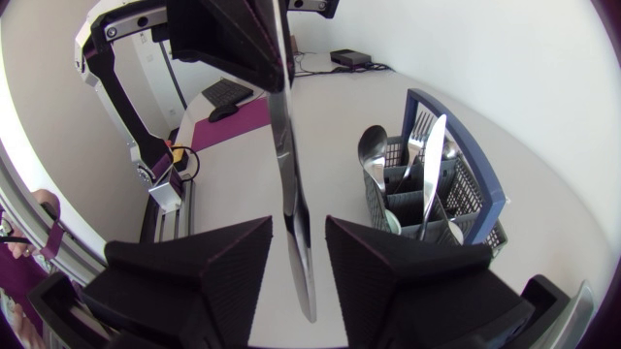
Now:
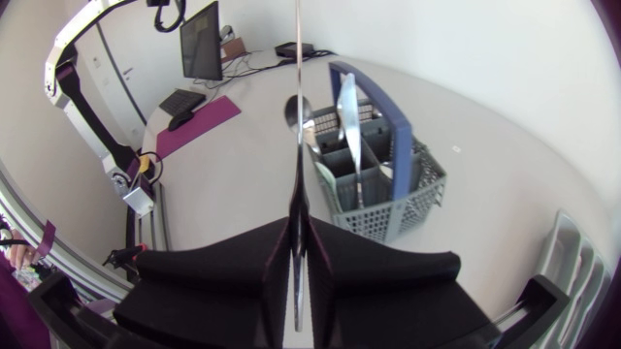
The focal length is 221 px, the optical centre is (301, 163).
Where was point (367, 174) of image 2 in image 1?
[432, 226]
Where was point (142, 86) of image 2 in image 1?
[186, 69]
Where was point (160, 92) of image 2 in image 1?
[205, 78]
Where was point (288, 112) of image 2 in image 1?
[364, 146]
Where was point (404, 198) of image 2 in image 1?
hidden
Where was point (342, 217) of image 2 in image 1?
hidden
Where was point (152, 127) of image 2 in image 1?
[192, 113]
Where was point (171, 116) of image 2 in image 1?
[213, 106]
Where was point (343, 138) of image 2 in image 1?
[408, 177]
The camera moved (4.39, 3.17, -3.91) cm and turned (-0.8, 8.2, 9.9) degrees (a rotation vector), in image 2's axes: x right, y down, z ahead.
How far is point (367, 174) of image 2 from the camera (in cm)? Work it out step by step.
In image 1: (432, 226)
Lens distortion: too large to triangulate
Estimated depth ≈ 27.5 cm
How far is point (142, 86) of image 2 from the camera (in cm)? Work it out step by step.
In image 1: (186, 69)
Lens distortion: too large to triangulate
Estimated depth ≈ 200.0 cm
